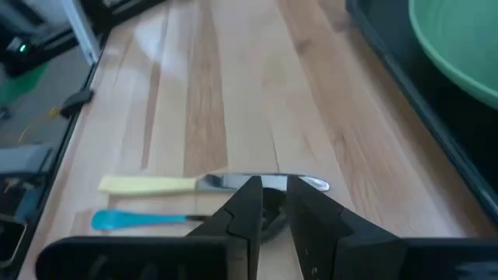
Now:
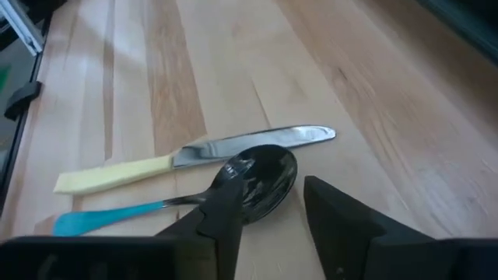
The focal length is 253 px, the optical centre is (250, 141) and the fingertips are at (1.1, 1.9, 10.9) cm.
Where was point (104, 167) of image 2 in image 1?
[141, 177]
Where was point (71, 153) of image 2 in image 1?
[114, 158]
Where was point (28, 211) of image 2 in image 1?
[70, 201]
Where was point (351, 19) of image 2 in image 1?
[357, 93]
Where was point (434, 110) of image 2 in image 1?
[407, 184]
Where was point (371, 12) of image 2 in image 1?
[374, 91]
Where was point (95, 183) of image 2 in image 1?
[132, 189]
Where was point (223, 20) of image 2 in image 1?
[256, 69]
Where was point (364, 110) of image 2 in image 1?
[354, 173]
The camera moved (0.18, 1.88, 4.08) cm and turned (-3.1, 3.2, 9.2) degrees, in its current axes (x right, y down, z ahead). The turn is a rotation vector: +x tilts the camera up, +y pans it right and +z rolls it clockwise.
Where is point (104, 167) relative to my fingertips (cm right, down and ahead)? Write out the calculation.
Same point in image 1: (141, 177)
Lens distortion: small
Corrected for the turn = (141, 177) rotated by (3.1, -3.2, -9.2) degrees = (131, 182)
Shift in x = 131 - 104 = 27 px
Pixels from centre = 131 - 250 = -119 px
Depth = (focal length · move right - pixels from centre · move ahead) / shift = (253 · 0.18 - (-119) · 4.08) / 27 = (45.54 - (-485.52)) / 27 = 531.06 / 27 = 19.7 cm
Right of the camera = (x - centre x) · depth / focal length = (104 - 250) · 19.7 / 253 = -11.4 cm
Down from the camera = (y - centre y) · depth / focal length = (167 - 141) · 19.7 / 253 = 2.0 cm
Offset = (right, down, depth) - fingertips = (-11.4, 2.0, 19.7) - (1.1, 1.9, 10.9) = (-12.5, 0.1, 8.8) cm
Between the fingers? no
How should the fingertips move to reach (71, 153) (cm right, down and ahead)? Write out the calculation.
Same point in image 1: (114, 158)
Lens distortion: small
Corrected for the turn = (114, 158) rotated by (3.1, -3.2, -9.2) degrees = (99, 168)
Shift in x = 99 - 71 = 28 px
Pixels from centre = 99 - 250 = -151 px
Depth = (focal length · move right - pixels from centre · move ahead) / shift = (253 · 0.18 - (-151) · 4.08) / 28 = (45.54 - (-616.08)) / 28 = 661.62 / 28 = 23.6 cm
Right of the camera = (x - centre x) · depth / focal length = (71 - 250) · 23.6 / 253 = -16.7 cm
Down from the camera = (y - centre y) · depth / focal length = (153 - 141) · 23.6 / 253 = 1.1 cm
Offset = (right, down, depth) - fingertips = (-16.7, 1.1, 23.6) - (1.1, 1.9, 10.9) = (-17.8, -0.8, 12.7) cm
Between the fingers? no
